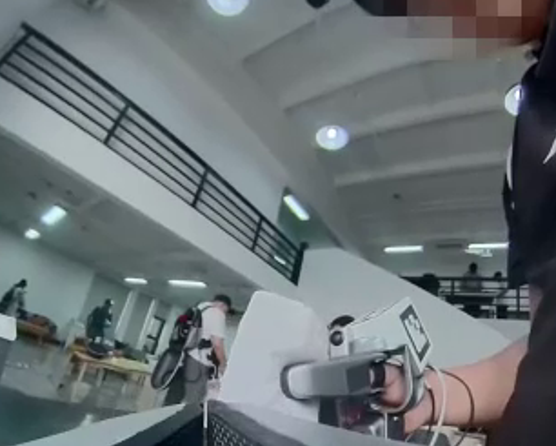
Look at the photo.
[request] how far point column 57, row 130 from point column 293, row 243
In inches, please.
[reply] approx. 176.1 inches
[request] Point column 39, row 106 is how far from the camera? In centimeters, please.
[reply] approx. 203.9 centimeters
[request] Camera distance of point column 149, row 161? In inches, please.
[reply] approx. 128.0 inches
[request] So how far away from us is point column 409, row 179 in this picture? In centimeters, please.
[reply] approx. 614.5 centimeters
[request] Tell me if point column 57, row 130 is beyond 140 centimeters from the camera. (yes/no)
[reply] yes
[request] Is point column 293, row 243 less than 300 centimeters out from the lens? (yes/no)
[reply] no
